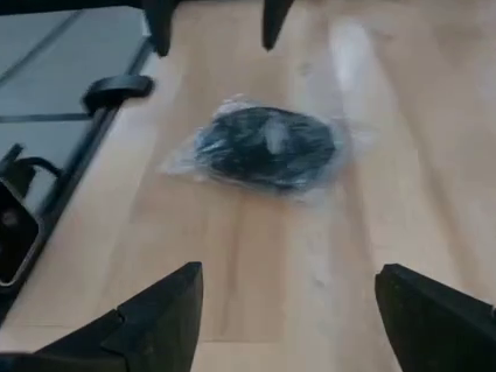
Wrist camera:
How far must you still advance to be level with the puck near <267, 145>? Answer in millimetres. Number only.
Answer: 145
Compute the up-down displacement of the puck near <267, 145> from the gripper's pointing axis in the gripper frame. Answer in millimetres. Number only. Positive means up.
Answer: 11
